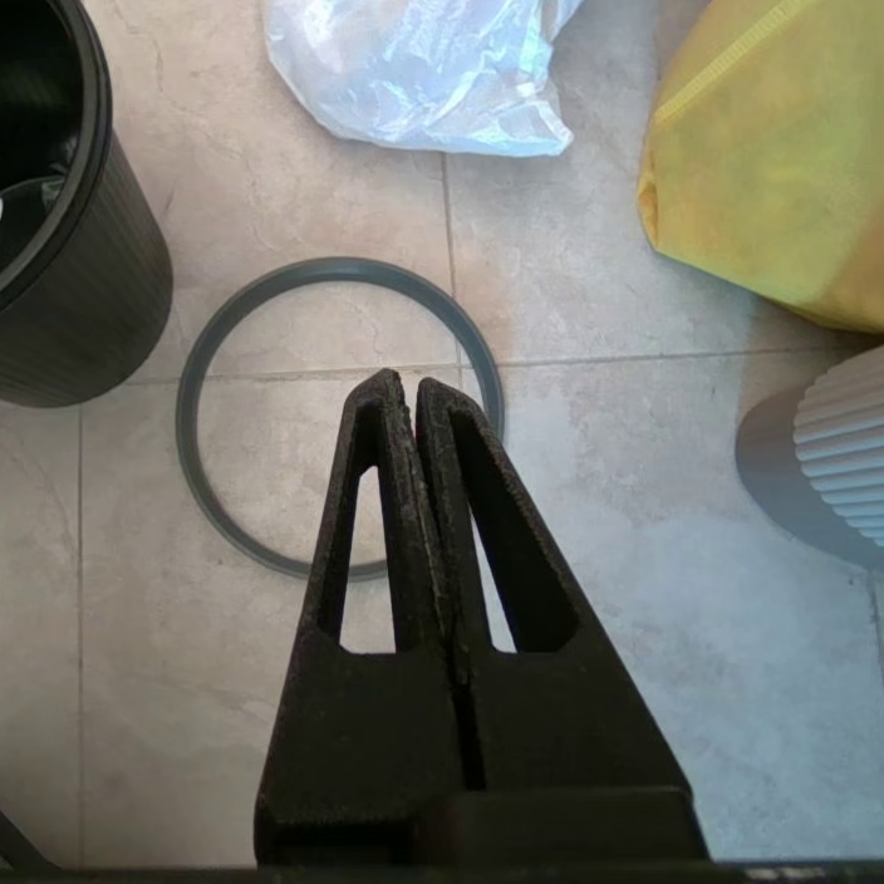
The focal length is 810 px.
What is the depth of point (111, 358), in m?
0.582
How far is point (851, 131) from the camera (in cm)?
47.4
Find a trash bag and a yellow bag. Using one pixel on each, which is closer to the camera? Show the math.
Trash bag: at (409, 57), depth ~ 57.0 cm
Yellow bag: at (883, 178), depth ~ 45.9 cm
Comparison: 45.9 < 57.0
Closer: yellow bag
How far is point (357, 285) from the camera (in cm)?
64.8
